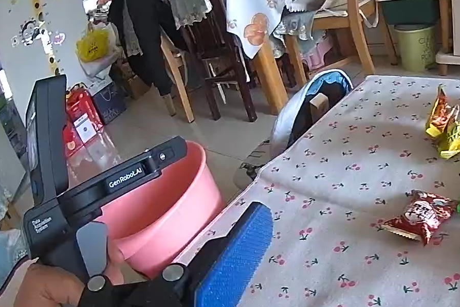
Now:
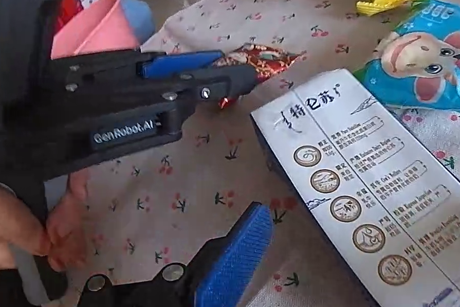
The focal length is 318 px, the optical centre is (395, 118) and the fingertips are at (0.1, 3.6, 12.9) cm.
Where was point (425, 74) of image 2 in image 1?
out of view
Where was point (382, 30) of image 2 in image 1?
[457, 167]
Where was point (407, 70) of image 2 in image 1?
out of view
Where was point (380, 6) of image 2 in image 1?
[453, 152]
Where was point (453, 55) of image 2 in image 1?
out of view
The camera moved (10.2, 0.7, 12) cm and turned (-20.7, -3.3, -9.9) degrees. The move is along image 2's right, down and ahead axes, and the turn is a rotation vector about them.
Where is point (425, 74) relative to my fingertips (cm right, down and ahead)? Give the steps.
Match in image 1: out of view, so can't triangulate
Estimated depth ≈ 16.8 cm
Right of the camera = (x − centre x) × depth ÷ focal length = (425 − 395) × 16.8 ÷ 318 = 1.6 cm
Down from the camera = (y − centre y) × depth ÷ focal length = (74 − 118) × 16.8 ÷ 318 = -2.3 cm
From the fingertips = (right, down, depth) − fingertips = (1.6, -2.3, 16.8) − (0.1, 3.6, 12.9) = (1.5, -5.9, 3.9) cm
Would closing now pinch that exact spot? no
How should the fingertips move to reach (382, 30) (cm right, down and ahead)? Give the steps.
Match in image 1: (457, 167)
Lens distortion: small
Without the rotation = (457, 167) rotated by (20.7, 3.3, 9.9) degrees = (477, 63)
Disparity in x = 477 − 382 = 95 px
Pixels from centre = 477 − 395 = 82 px
Depth = (focal length × move right − pixels from centre × move ahead) ÷ disparity = (318 × 10.2 − 82 × 12) ÷ 95 = (3243.6 − 984) ÷ 95 = 2259.6 ÷ 95 = 23.8 cm
Right of the camera ≈ -1.1 cm
Down from the camera ≈ -6.7 cm
From the fingertips = (right, down, depth) − fingertips = (-1.1, -6.7, 23.8) − (0.1, 3.6, 12.9) = (-1.2, -10.3, 10.9) cm
Would closing now pinch that exact spot? no
